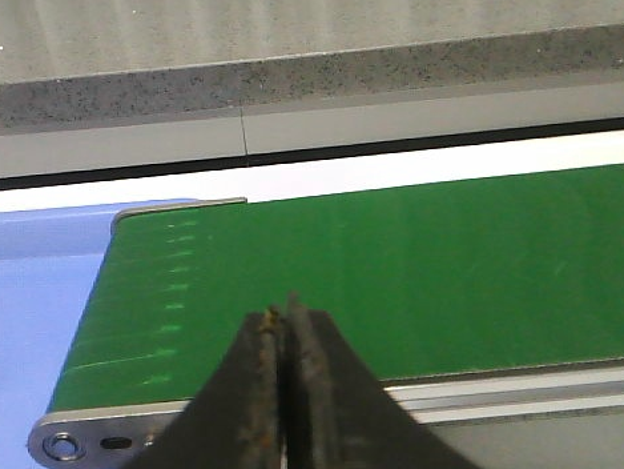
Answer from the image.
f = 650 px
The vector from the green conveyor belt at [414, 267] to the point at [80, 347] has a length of 15.5 cm.
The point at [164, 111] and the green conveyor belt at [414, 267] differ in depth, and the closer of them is the green conveyor belt at [414, 267].
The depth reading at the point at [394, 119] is 56.1 cm.
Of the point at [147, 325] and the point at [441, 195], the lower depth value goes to the point at [147, 325].
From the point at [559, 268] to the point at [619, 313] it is 3.5 cm.
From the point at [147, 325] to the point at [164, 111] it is 29.1 cm.
